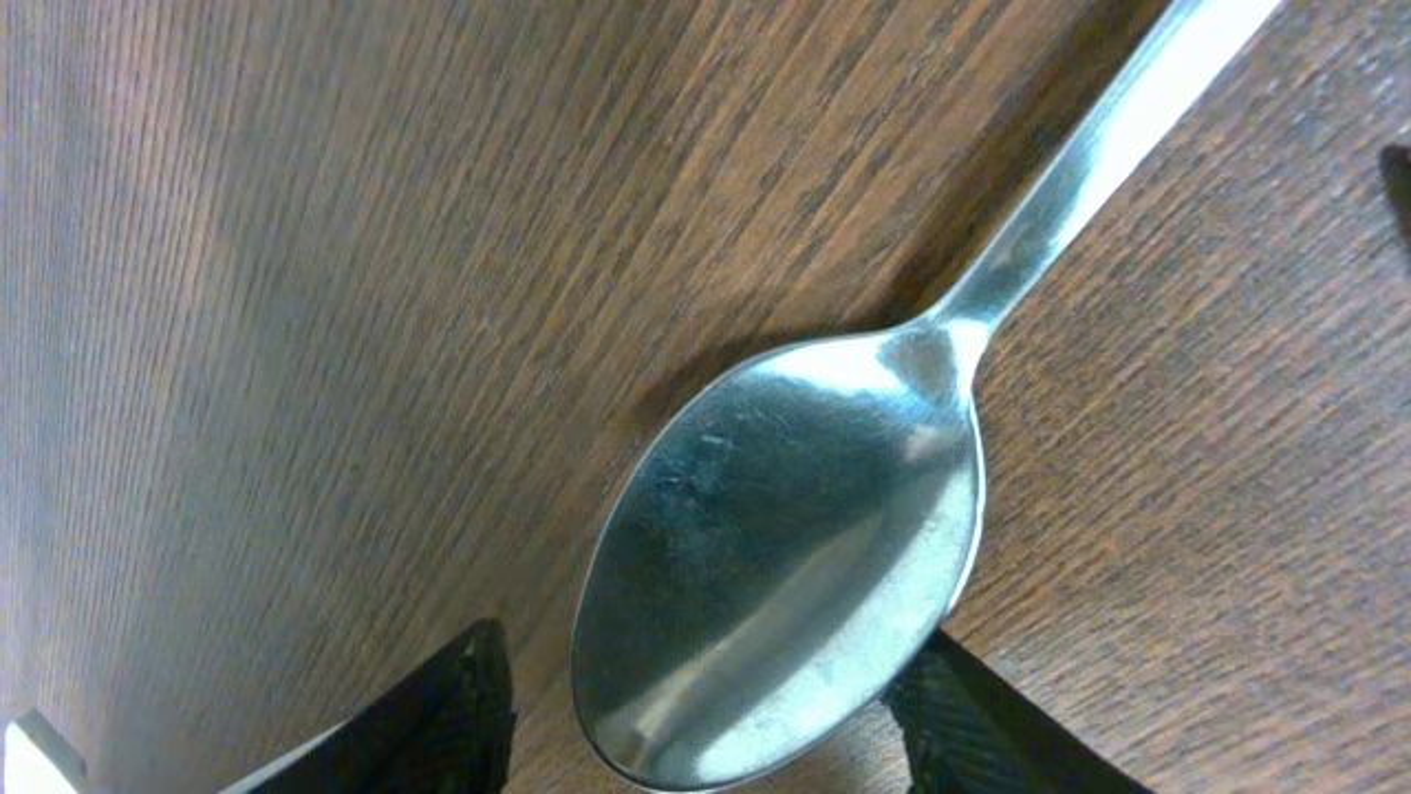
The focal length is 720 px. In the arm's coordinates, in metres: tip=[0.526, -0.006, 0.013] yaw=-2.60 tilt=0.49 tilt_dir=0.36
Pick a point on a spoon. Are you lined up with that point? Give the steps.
Spoon: pixel (785, 561)
Where the gripper would land: (697, 657)
Offset right in the picture ≈ 0.010 m
Offset up in the picture ≈ 0.017 m
Picture right, in the arm's axes = (cos(yaw), sin(yaw)) = (cos(-2.60), sin(-2.60)) = (-0.857, -0.516)
Picture up, in the arm's axes = (-sin(yaw), cos(yaw)) = (0.516, -0.857)
Move = offset right · picture right + offset up · picture up = 0.010 · (-0.857, -0.516) + 0.017 · (0.516, -0.857) = (0.000, -0.020) m
Goal = tip + move = (0.526, -0.006) + (0.000, -0.020) = (0.526, -0.026) m
Length of the move = √(0.000² + (-0.020)²) = 0.02000 m
Lined up (within 0.02 m)? 0.02000 ≥ 0.02, so no
